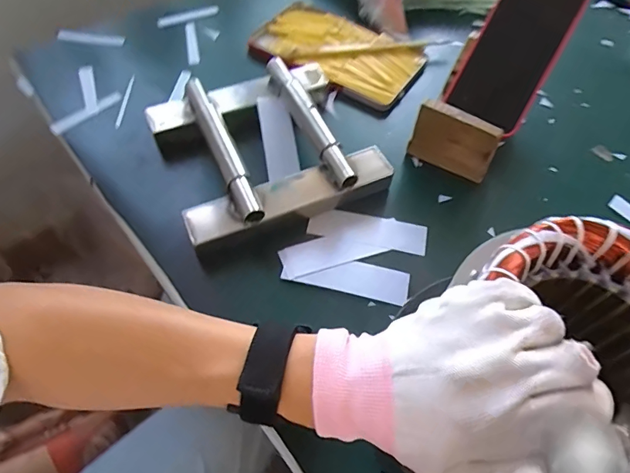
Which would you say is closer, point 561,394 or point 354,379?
point 561,394

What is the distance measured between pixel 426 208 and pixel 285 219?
142 mm

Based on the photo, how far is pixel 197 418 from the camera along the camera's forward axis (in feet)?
1.545

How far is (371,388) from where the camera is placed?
22.2cm

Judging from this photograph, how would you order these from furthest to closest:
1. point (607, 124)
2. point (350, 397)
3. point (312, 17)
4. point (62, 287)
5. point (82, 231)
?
point (82, 231) → point (312, 17) → point (607, 124) → point (62, 287) → point (350, 397)

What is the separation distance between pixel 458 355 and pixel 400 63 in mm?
420

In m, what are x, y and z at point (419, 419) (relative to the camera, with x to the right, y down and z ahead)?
(0.049, 0.086, 0.204)

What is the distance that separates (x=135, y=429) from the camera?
1.609ft

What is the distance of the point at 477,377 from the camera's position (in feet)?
0.622

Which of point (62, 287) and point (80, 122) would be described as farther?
point (80, 122)

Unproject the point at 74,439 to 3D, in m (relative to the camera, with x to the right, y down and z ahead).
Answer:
(-0.272, 0.229, 0.491)

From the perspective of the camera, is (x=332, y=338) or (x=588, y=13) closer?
(x=332, y=338)

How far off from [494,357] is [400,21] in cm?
50.1

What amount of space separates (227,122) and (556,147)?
35.2 centimetres

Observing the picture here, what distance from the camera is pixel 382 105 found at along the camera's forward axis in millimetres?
488

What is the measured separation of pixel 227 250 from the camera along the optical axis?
0.375m

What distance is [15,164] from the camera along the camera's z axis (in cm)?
109.7

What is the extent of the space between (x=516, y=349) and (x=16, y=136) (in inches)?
45.92

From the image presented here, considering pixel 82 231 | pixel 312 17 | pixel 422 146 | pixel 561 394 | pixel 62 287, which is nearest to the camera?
pixel 561 394

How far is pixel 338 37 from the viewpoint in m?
0.551

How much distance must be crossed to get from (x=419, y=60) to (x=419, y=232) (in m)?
0.243

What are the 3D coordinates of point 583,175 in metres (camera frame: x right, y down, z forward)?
(0.279, -0.063, 0.452)

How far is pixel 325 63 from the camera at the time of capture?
52.0cm
